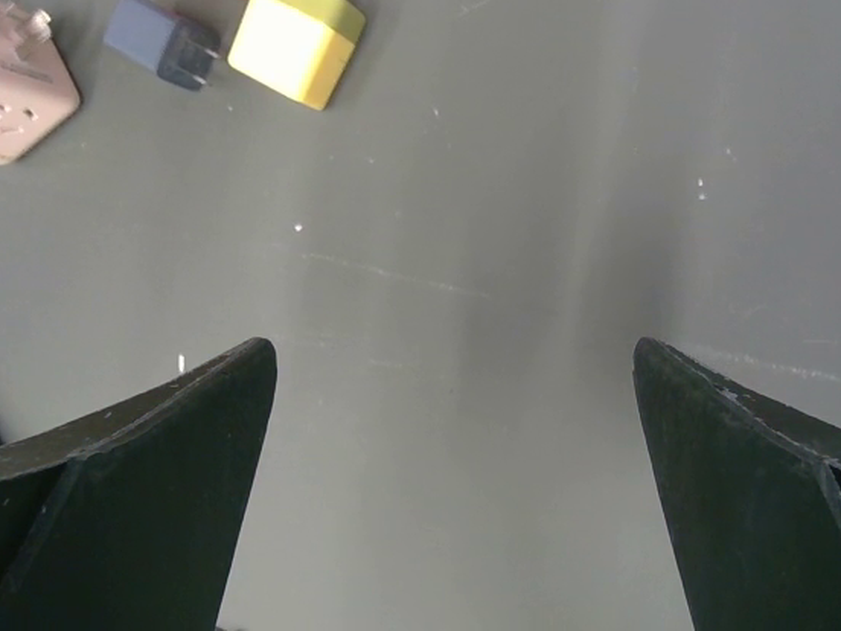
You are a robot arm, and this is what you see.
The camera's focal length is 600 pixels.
Suppose the picture is mirrored top-to-bottom. Is the white power strip then to the right or left of the yellow adapter? Answer in JSON. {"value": "left"}
Which sideways nudge to the white power strip is the risky one with the yellow adapter nearby, right or left from the camera's view? Answer in JSON. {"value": "right"}
